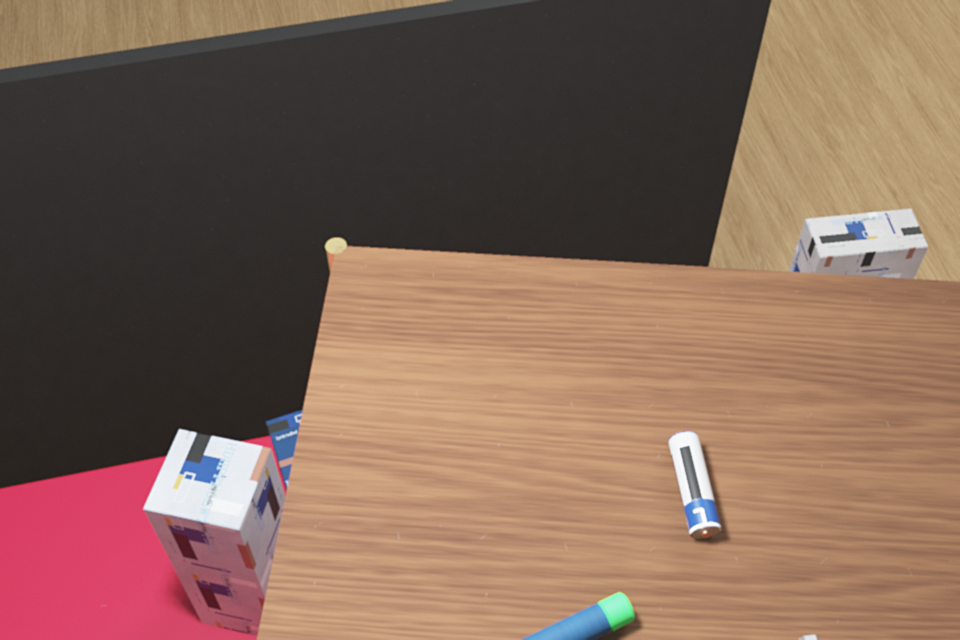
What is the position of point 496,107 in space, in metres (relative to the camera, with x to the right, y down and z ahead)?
(0.018, -0.227, 1.247)

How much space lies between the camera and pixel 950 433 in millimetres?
571

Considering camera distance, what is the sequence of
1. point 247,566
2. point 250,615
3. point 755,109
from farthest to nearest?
point 755,109 → point 250,615 → point 247,566

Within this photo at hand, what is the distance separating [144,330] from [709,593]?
3.370ft

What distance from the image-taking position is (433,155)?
1.283 metres

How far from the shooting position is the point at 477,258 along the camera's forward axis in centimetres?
64.0

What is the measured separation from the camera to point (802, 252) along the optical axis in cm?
94.3

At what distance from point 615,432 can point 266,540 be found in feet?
1.114

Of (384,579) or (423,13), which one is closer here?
(384,579)

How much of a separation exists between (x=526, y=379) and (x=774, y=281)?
0.149 meters

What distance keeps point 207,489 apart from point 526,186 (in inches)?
27.07

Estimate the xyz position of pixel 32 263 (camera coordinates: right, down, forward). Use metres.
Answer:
(-0.489, -0.062, 1.277)

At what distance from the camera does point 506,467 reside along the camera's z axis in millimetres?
562

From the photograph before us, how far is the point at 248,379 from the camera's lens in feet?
5.039

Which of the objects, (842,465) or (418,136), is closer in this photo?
(842,465)

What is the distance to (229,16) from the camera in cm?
266.4

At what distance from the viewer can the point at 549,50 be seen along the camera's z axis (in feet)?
3.938
